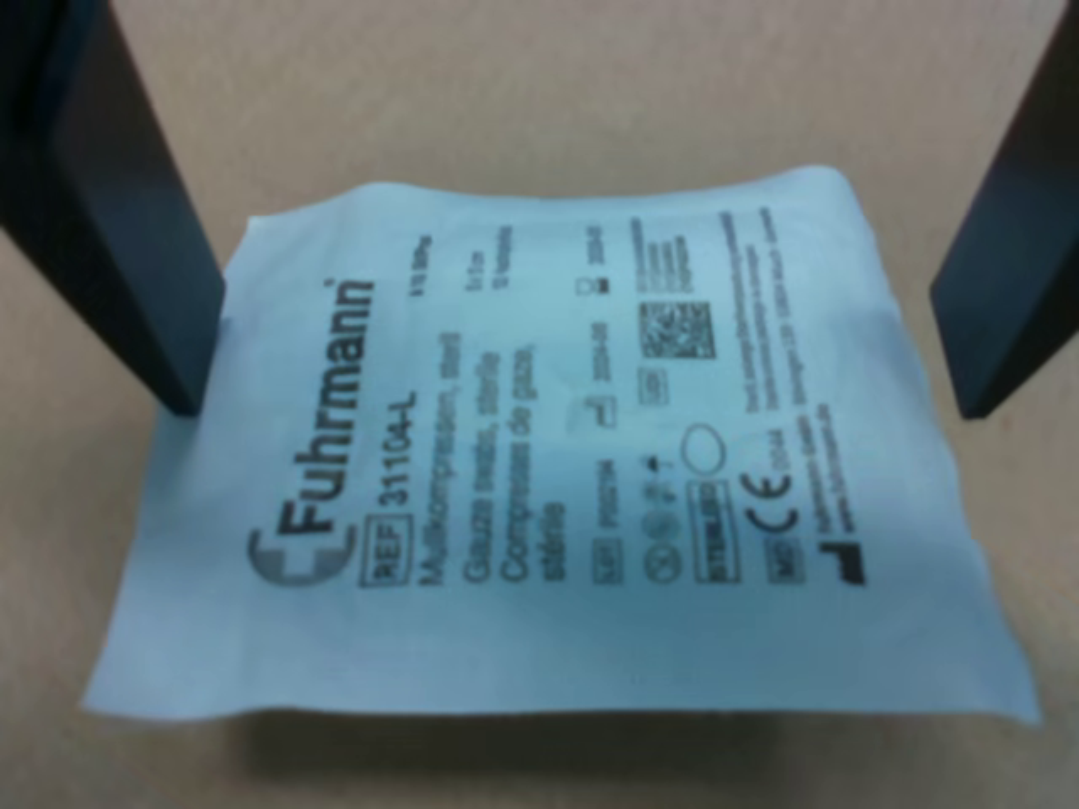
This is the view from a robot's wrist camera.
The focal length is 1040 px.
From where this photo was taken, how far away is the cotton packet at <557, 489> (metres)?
0.102
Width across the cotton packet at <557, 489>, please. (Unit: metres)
0.083
